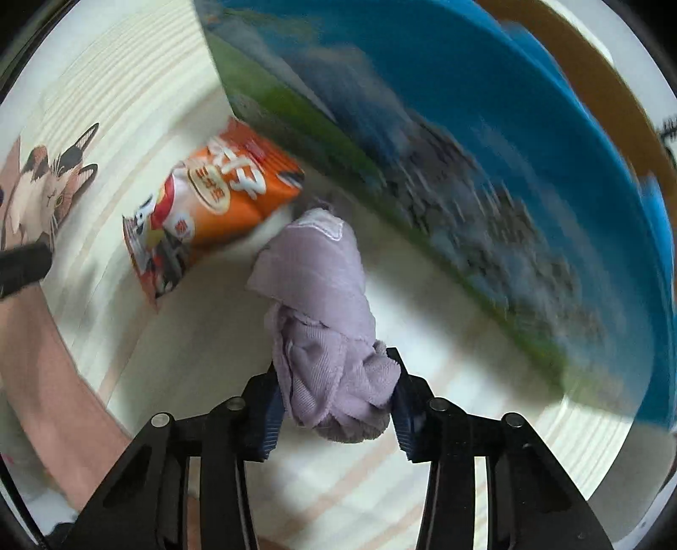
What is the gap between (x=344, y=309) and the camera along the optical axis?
0.077m

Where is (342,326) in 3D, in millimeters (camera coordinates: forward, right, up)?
(76, 2, -12)

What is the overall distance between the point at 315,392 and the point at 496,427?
0.194 feet

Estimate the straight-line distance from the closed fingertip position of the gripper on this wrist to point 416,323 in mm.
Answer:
44

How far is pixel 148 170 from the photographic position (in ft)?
0.337

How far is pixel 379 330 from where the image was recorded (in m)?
0.108

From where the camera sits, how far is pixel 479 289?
112 millimetres

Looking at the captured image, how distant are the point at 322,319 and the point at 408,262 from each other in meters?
0.054

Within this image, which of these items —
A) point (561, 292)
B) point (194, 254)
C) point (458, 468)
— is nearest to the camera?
point (458, 468)

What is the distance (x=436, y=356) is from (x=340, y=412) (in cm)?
5.6

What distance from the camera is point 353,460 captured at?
0.334 ft

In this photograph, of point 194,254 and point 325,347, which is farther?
point 194,254

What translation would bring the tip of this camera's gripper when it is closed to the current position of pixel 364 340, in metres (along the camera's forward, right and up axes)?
(-0.049, 0.008, 0.020)

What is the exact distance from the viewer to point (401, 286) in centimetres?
11.0

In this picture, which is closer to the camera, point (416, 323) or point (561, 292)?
point (561, 292)

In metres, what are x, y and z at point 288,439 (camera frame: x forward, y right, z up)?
(0.100, -0.021, -0.067)

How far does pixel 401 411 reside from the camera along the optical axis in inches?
3.03

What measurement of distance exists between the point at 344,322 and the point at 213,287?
0.200 ft

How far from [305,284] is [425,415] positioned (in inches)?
2.17

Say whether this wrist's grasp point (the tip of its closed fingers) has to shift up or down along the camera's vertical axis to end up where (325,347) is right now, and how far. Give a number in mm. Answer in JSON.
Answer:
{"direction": "up", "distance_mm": 19}

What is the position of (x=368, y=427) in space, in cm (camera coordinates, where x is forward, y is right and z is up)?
(8.0, 1.1, -4.8)

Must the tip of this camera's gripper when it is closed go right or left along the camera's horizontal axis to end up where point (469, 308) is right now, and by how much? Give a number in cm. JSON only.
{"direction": "right", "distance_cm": 6.2}

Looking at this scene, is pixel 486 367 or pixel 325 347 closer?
pixel 325 347

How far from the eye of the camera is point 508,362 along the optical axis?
0.113 meters

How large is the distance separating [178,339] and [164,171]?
0.277 feet

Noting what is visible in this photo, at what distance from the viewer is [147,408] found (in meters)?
0.094

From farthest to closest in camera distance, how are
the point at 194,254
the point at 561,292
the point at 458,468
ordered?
1. the point at 194,254
2. the point at 561,292
3. the point at 458,468
